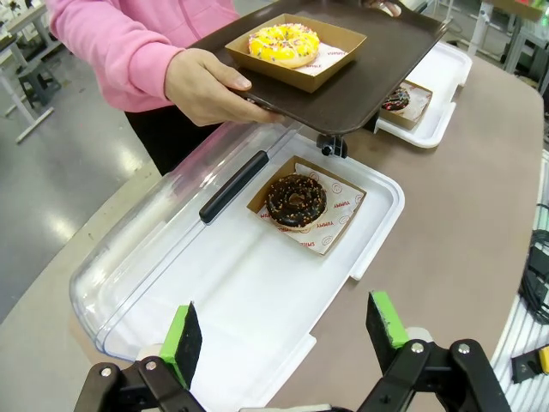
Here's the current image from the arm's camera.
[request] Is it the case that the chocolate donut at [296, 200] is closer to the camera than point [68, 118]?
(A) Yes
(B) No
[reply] A
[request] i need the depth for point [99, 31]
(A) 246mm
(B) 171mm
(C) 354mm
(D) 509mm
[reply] C
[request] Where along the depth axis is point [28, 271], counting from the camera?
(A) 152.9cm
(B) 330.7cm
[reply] A
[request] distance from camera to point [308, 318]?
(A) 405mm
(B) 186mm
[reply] A
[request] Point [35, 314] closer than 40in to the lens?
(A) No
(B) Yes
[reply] A
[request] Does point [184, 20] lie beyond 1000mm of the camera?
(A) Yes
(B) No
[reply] B
